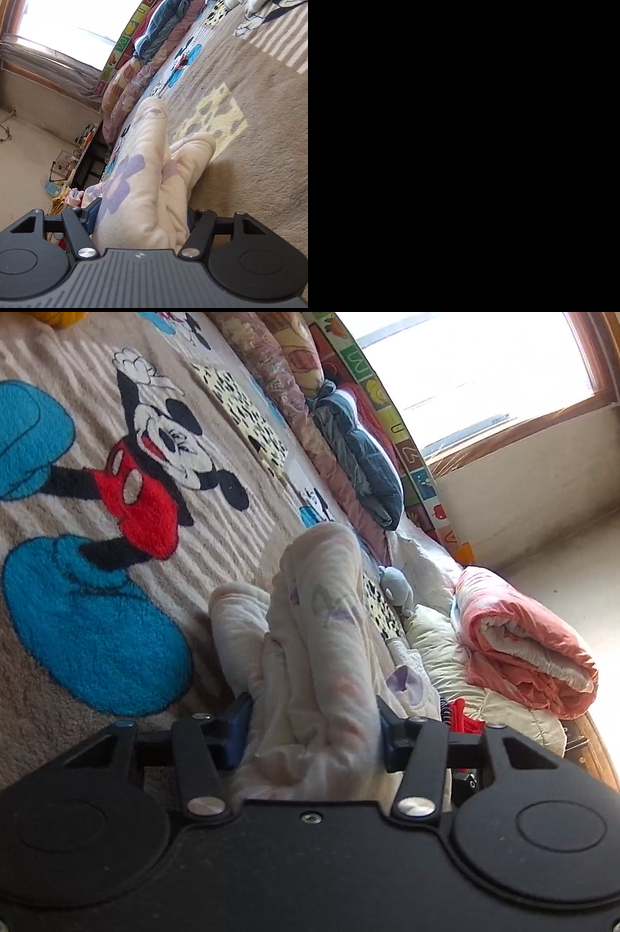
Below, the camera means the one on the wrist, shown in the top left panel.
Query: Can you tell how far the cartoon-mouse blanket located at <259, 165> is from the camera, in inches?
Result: 5.0
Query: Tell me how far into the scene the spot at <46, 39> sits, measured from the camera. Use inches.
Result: 52.3
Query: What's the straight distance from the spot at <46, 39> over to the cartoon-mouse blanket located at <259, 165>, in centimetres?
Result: 211.4
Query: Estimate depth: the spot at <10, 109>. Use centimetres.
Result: 195.5
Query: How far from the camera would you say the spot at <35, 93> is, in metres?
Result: 1.807
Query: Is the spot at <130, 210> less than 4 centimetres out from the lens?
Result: No.
